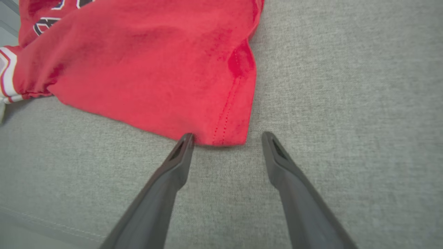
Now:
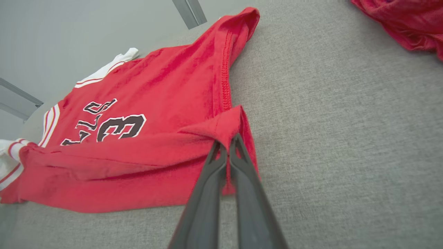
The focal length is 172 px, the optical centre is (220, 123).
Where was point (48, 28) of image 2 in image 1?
out of view
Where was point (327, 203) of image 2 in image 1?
[383, 28]
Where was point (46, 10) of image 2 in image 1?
out of view
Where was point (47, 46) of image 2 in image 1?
out of view
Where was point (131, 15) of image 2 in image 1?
out of view
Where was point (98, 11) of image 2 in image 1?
out of view
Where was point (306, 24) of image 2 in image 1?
out of view
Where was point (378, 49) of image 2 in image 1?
out of view
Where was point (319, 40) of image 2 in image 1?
out of view
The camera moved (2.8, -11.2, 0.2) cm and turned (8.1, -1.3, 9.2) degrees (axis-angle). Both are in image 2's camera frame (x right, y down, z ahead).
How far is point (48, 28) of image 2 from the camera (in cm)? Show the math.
In image 1: out of view, so can't triangulate
Depth by eye ≈ 60.1 cm
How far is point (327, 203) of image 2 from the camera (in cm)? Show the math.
In image 1: (383, 28)
Lens distortion: too large to triangulate
Depth by eye ≈ 10.8 cm
